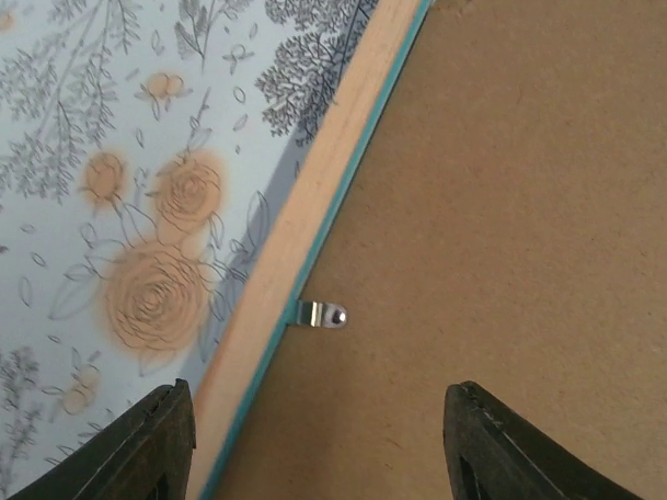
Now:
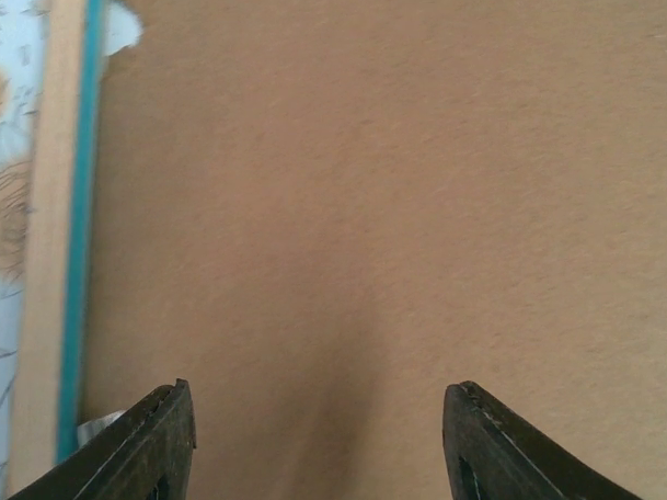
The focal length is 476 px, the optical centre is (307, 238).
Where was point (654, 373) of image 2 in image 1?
out of view
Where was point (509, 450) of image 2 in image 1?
on the gripper
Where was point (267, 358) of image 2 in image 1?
[410, 433]
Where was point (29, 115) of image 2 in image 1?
[149, 196]
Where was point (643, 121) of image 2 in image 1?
out of view
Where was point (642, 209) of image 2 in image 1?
out of view
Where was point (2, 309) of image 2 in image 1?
[141, 388]
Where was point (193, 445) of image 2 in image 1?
on the gripper
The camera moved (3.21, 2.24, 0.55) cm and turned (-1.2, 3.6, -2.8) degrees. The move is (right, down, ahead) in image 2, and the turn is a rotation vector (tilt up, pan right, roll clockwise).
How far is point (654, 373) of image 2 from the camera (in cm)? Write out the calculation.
Same point in image 1: out of view, so can't triangulate
Depth ≈ 13.0 cm
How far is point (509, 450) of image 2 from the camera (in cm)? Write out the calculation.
Same point in image 1: it moves with the camera, so can't triangulate
Depth ≈ 6.4 cm
